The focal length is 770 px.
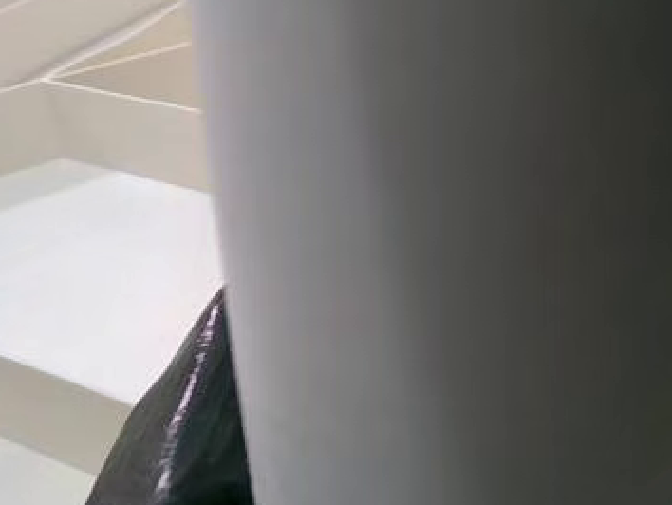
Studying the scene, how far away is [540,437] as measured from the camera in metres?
0.061

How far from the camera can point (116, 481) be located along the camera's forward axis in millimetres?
71

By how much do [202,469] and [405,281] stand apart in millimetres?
24

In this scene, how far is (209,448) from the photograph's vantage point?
6.9 cm

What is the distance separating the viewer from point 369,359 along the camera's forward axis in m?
0.063

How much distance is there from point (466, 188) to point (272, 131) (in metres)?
0.017

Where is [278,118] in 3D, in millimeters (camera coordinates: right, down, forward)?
(-4, -10, 60)

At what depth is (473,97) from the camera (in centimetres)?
5.1

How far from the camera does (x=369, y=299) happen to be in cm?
6.1

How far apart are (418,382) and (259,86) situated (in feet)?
0.088

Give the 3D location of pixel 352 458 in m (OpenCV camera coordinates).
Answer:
(0.002, 0.017, 0.067)

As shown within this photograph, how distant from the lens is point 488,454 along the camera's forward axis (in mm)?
63

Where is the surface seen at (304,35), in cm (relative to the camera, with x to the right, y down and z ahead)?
(-0.2, -1.6, 5.5)

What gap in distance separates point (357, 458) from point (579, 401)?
1.9 cm

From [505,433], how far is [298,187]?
2.6cm

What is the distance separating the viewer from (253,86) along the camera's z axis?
0.202 feet

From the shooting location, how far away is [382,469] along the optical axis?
6.6 centimetres

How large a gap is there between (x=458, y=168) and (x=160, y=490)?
0.035m
